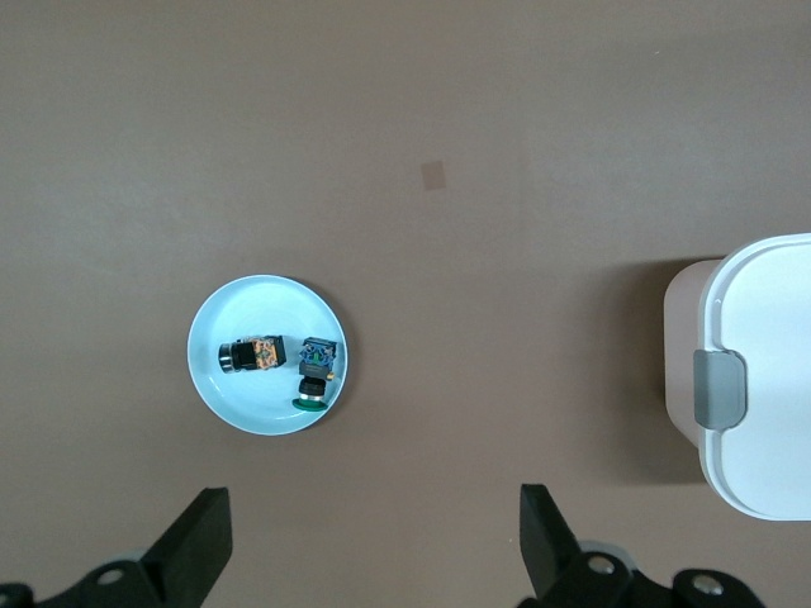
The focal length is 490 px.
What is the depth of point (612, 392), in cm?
55.2
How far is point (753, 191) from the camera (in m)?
0.519
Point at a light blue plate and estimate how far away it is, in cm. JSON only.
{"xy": [262, 304], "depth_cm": 56.4}
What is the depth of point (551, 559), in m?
0.115
